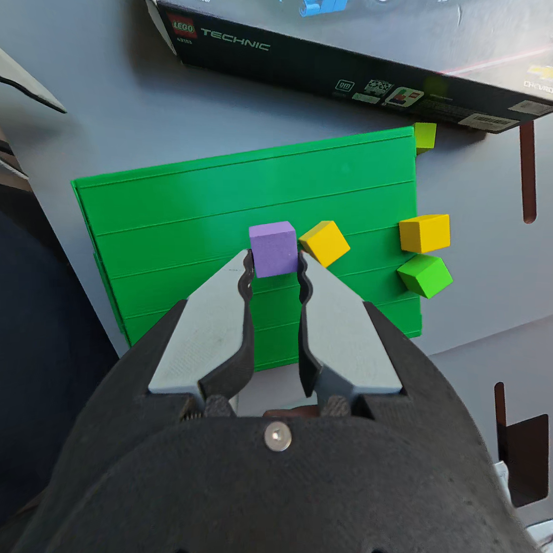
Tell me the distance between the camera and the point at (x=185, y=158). Roughly 26.4 centimeters
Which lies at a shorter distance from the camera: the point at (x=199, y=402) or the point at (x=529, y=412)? The point at (x=199, y=402)
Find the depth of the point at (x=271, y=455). Roughly 4.7 centimeters
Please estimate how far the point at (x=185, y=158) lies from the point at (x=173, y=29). Roughly 10.3 centimeters
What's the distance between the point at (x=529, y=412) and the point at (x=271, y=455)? Roughly 72.6 centimeters
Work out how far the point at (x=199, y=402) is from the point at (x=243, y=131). Roughly 28.4 centimeters
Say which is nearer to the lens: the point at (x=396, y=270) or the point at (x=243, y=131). The point at (x=396, y=270)
